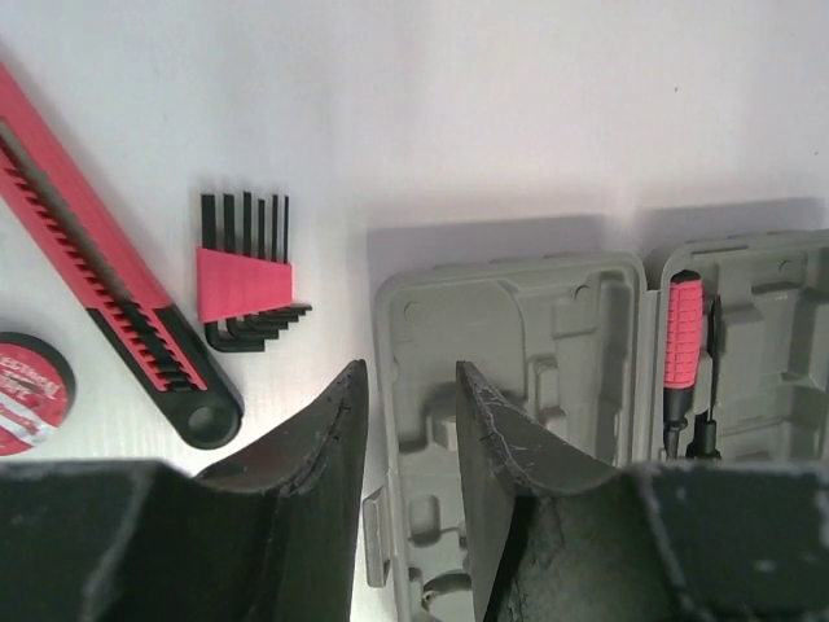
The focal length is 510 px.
Question: Which answer, left or right, is the mistaken side of the gripper where the round red disc @ x=35, y=376 sits in the camera view?
Answer: right

Question: Is there more horizontal room between the grey tool case @ x=562, y=329 and the left edge of the photo than between it and the right edge?
Answer: yes

